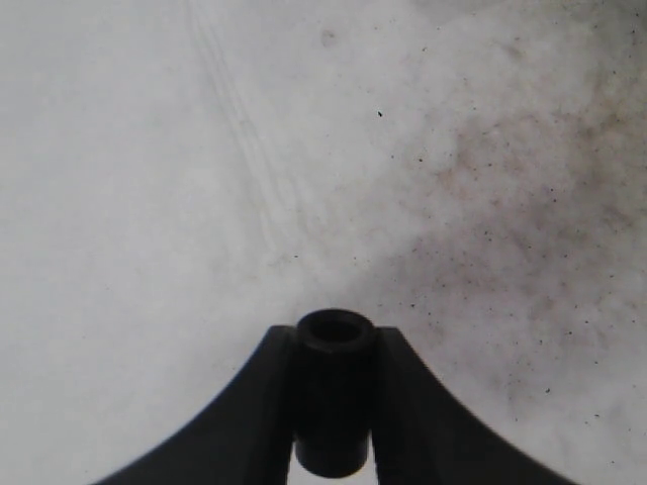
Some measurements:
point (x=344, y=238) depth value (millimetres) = 254
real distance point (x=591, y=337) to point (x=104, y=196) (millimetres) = 255
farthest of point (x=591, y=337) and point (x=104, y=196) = point (x=104, y=196)
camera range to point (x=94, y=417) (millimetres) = 251
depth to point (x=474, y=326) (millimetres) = 239
